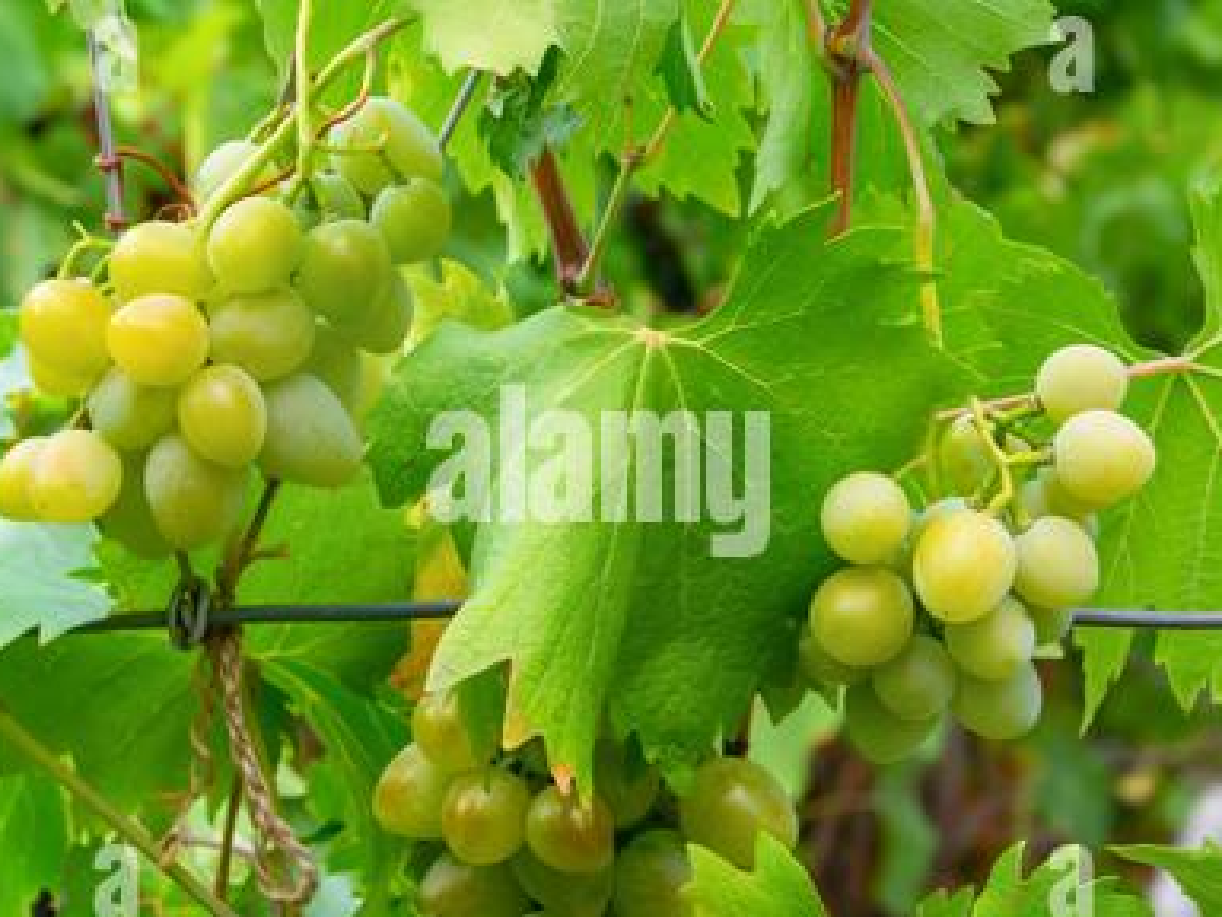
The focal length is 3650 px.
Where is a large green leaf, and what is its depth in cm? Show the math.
Location: (673, 571)
Opposite edges: (456, 679), (902, 240)
Apparent size = √((902 − 456)² + (679 − 240)²) = 626 px
Physical size ≈ 12.2 cm
Depth = focal length × physical size ÷ apparent size = 3650 × 12.2 ÷ 626 = 71.1 cm
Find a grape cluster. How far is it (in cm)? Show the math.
Location: (227, 342)
Opposite edges: (20, 520), (437, 144)
Apparent size = √((437 − 20)² + (520 − 144)²) = 561 px
Physical size ≈ 11.1 cm
Depth = focal length × physical size ÷ apparent size = 3650 × 11.1 ÷ 561 = 72.2 cm
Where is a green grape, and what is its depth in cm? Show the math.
Location: (736, 810)
Opposite edges: (688, 794), (797, 829)
Apparent size = √((797 − 688)² + (829 − 794)²) = 114 px
Physical size ≈ 2.3 cm
Depth = focal length × physical size ÷ apparent size = 3650 × 2.3 ÷ 114 = 73.6 cm
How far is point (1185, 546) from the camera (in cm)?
78.1
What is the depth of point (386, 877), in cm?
81.5
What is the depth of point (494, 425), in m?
0.713
